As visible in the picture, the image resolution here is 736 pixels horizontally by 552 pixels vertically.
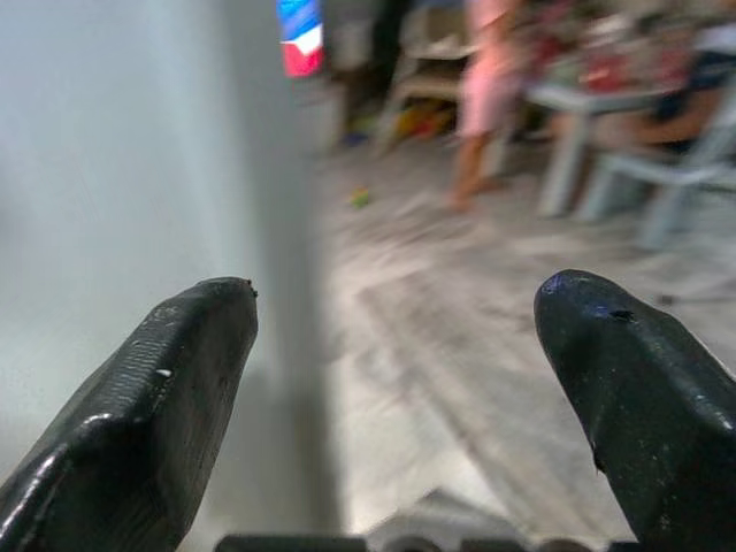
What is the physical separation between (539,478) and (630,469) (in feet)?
3.268

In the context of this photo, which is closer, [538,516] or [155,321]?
[155,321]

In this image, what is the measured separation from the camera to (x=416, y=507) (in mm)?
899

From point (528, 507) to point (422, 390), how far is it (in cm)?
32.6

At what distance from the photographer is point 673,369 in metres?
0.064

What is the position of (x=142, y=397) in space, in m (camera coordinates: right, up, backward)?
(-0.029, -0.016, -0.060)

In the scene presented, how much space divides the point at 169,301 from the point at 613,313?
0.074 metres

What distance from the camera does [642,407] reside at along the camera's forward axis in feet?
0.222

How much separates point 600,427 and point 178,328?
0.233 feet

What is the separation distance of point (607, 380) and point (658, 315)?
0.013 m

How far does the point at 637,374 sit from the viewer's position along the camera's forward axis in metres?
0.069

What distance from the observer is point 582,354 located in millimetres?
83

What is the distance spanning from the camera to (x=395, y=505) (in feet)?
2.960

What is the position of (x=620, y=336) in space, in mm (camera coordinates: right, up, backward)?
(39, -10, -73)

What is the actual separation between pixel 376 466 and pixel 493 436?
0.264m

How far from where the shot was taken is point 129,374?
6.0cm

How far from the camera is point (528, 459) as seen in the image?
0.973 meters

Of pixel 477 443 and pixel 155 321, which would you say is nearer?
pixel 155 321

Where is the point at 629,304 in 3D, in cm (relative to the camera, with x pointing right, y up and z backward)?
(4.4, -0.5, -7.9)

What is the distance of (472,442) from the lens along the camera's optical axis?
1.000 m
